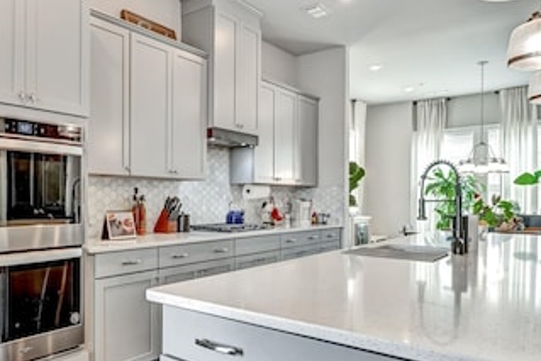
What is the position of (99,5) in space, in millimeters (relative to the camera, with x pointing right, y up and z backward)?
(-1284, 1295, -3301)

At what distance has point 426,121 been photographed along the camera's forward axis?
8.39 meters

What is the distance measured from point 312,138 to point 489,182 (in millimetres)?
3653

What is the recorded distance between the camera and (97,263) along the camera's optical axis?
266 centimetres

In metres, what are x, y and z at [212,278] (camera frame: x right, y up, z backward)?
(-0.21, -0.34, -1.56)

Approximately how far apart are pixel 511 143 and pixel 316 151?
3.59 m

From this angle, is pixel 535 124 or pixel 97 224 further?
pixel 535 124

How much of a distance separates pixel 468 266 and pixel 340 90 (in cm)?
382

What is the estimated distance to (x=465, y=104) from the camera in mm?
8204

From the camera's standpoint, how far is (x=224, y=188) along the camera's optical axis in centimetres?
469

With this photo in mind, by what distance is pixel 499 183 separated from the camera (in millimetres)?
7848

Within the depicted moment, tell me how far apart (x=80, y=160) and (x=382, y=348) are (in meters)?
2.17

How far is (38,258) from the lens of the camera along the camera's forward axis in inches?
90.4

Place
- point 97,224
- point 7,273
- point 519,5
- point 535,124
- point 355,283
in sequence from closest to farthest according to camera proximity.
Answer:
point 355,283 → point 7,273 → point 97,224 → point 519,5 → point 535,124

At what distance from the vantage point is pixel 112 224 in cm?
317

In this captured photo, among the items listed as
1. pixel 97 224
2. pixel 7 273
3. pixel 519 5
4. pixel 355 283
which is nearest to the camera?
pixel 355 283

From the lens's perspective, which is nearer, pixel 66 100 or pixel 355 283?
pixel 355 283

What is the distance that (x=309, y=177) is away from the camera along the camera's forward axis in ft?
18.4

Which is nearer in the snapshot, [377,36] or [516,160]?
[377,36]

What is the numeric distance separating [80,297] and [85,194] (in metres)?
0.62

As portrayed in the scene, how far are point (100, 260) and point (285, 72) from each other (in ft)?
12.3

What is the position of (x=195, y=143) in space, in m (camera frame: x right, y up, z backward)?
(-0.66, 0.31, -3.90)

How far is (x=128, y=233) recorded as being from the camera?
326cm
